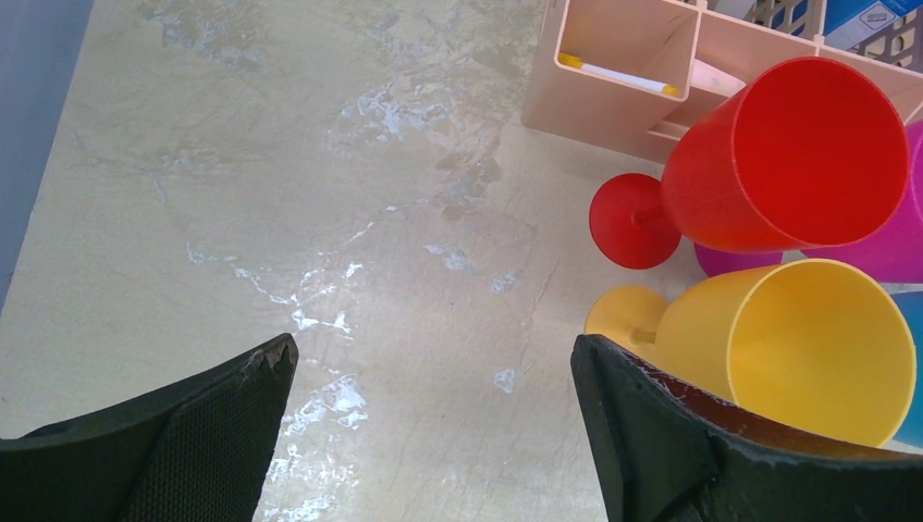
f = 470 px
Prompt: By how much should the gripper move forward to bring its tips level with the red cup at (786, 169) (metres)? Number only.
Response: 0.119

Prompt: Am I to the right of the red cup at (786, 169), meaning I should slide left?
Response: No.

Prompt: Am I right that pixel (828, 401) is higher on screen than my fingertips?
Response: No.

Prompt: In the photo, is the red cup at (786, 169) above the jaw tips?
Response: Yes.

